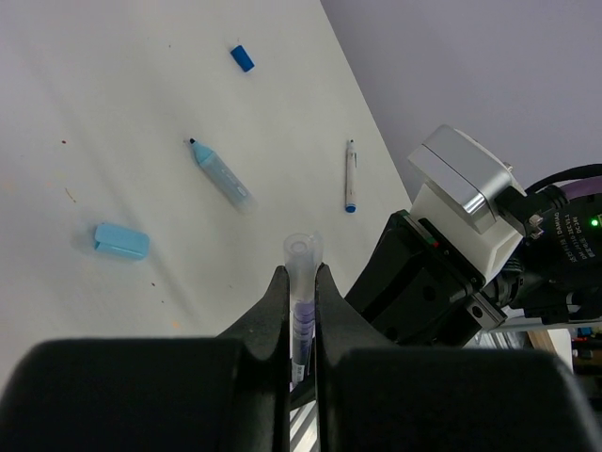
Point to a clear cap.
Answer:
(301, 250)

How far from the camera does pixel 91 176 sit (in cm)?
30.7

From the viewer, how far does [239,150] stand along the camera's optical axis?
0.44 metres

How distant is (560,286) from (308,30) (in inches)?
22.84

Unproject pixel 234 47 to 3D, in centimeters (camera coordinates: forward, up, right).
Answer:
(48.2, 23.7, -9.4)

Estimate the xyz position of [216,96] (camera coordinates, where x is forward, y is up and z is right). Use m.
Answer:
(0.436, 0.156, -0.106)

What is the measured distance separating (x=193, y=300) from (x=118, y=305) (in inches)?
2.70

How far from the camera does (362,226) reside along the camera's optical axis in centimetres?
60.3

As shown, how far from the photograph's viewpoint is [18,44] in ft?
0.95

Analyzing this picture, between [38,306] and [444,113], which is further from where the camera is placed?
[444,113]

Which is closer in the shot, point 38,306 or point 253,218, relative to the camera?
point 38,306

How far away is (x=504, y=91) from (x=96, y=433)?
77.9 centimetres

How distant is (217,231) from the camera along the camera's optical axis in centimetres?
38.9

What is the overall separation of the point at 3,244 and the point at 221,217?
0.19 meters

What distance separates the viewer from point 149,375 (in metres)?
0.03

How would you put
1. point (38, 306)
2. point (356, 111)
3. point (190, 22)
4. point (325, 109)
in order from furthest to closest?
point (356, 111) → point (325, 109) → point (190, 22) → point (38, 306)

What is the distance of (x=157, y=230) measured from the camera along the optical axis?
1.111 feet

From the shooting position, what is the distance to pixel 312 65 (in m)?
0.62
